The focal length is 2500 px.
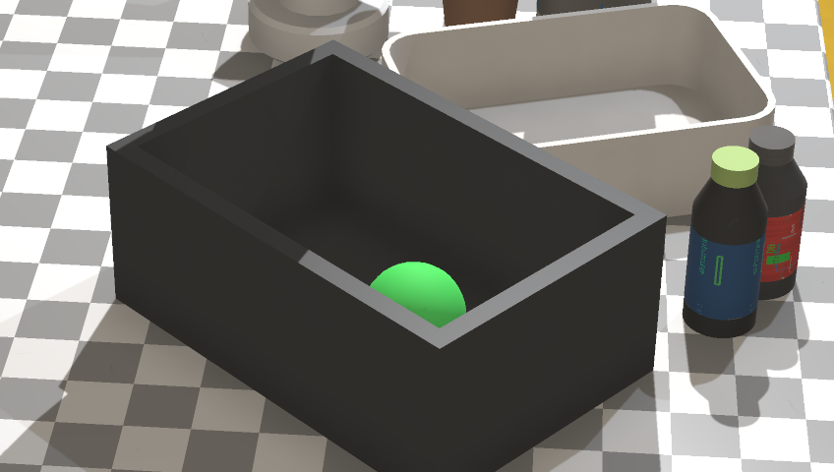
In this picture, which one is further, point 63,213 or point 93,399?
point 63,213

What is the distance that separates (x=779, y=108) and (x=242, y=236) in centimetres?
53.0

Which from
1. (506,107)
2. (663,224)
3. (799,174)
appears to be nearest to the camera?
(663,224)

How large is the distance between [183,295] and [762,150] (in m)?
0.387

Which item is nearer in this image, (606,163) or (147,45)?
(606,163)

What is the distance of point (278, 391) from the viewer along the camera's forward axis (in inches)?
61.59

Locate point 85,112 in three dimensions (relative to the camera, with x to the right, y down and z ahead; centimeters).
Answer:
(-24.7, -9.2, 186.0)

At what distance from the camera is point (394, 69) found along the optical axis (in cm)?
177.9

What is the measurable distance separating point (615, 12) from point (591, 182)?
31.6 centimetres

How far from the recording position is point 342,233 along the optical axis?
1.728 meters

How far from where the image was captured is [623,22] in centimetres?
186.2

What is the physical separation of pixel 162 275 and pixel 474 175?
21.4cm

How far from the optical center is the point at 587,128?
1848 millimetres

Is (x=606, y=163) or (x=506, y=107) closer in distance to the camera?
(x=606, y=163)

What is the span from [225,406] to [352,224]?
0.216m

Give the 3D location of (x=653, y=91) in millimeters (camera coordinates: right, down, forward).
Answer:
(179, -109, 1893)

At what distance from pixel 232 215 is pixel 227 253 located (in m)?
0.026

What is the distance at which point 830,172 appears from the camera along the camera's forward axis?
180.9 centimetres

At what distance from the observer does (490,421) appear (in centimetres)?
149.4

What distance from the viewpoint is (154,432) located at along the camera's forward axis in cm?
154.8

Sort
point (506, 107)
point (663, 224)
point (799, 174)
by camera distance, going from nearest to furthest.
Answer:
point (663, 224), point (799, 174), point (506, 107)

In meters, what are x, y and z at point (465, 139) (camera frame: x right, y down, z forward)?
(0.032, -0.063, 1.632)

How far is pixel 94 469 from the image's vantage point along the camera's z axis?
1517 mm
